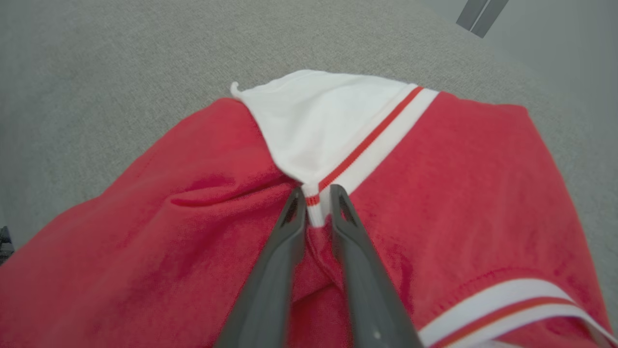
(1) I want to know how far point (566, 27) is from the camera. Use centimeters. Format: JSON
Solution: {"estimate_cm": 41.5}
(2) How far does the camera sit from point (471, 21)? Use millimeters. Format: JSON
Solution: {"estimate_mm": 524}
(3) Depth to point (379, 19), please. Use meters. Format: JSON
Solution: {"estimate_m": 0.251}
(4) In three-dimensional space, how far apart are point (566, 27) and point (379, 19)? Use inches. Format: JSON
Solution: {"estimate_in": 18.0}
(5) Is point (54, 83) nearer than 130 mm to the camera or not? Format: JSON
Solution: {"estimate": false}
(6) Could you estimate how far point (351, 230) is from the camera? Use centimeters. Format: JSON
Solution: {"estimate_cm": 7.7}
